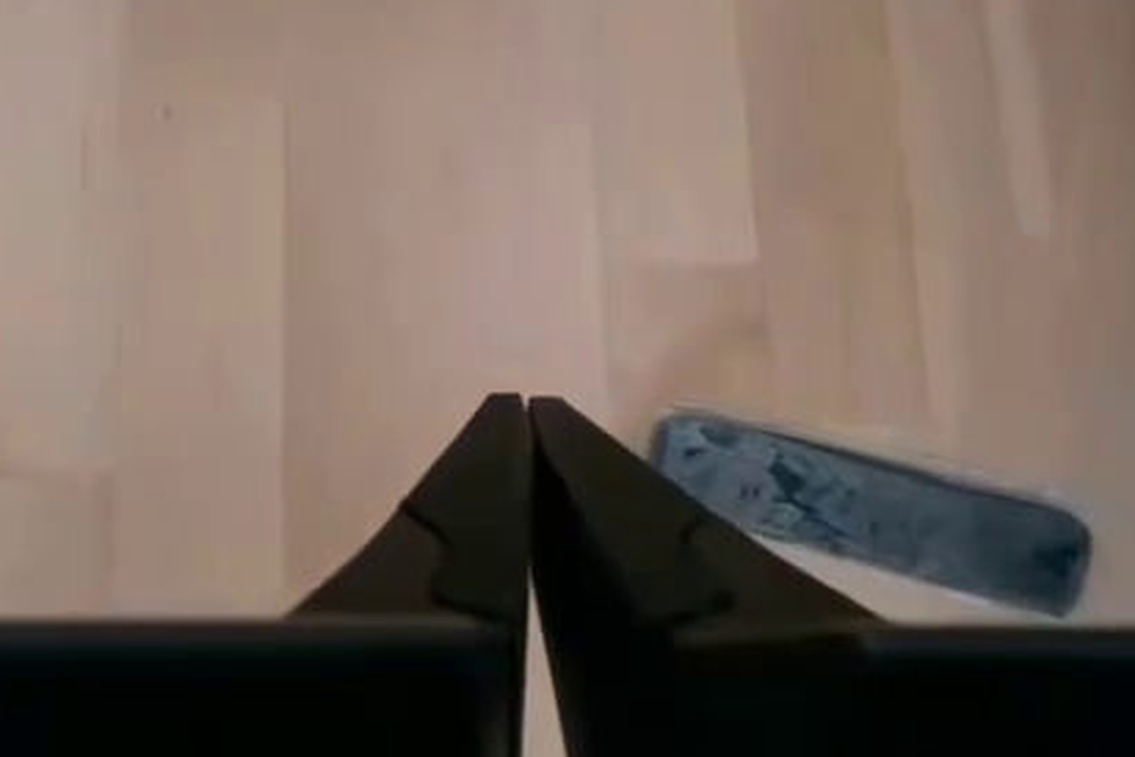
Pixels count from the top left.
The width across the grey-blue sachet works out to 31 mm.
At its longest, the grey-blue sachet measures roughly 128 mm.
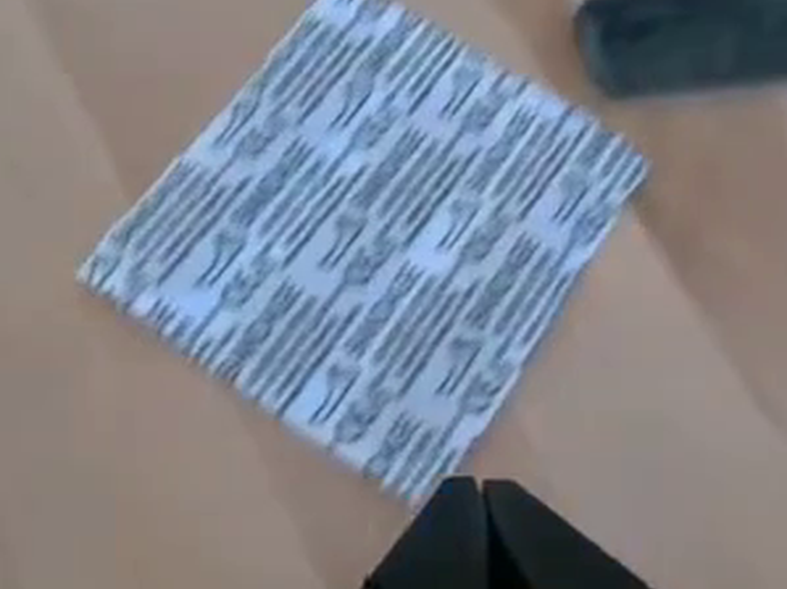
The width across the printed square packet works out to 82 mm.
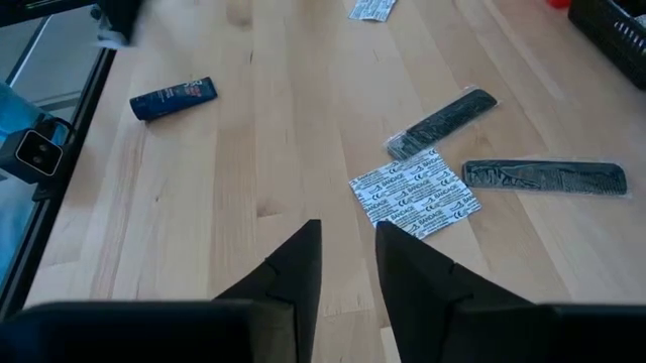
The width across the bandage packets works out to 91 mm.
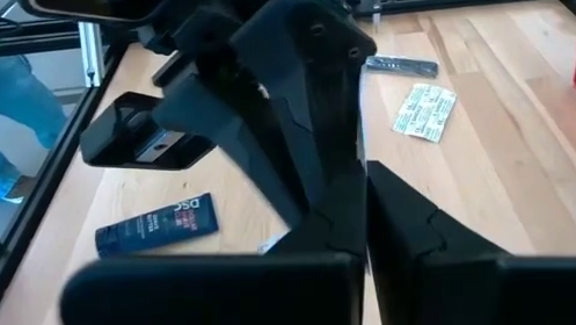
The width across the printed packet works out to 55 mm.
